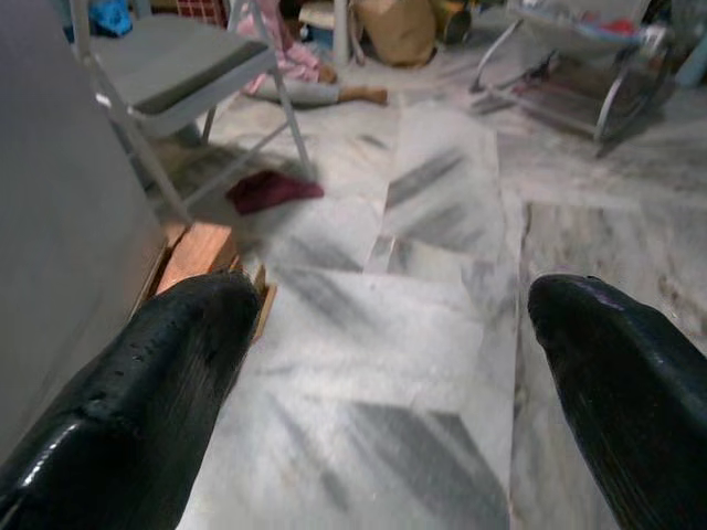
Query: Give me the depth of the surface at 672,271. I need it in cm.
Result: About 102.3 cm.
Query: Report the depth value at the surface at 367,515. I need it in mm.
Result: Roughly 722 mm from the viewpoint.
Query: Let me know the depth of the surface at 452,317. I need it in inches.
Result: The camera is 37.6 in from the surface at 452,317.
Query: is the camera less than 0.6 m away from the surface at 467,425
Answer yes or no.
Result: no
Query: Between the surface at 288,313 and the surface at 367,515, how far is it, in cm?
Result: That's roughly 41.8 cm.
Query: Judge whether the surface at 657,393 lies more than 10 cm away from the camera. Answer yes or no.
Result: no
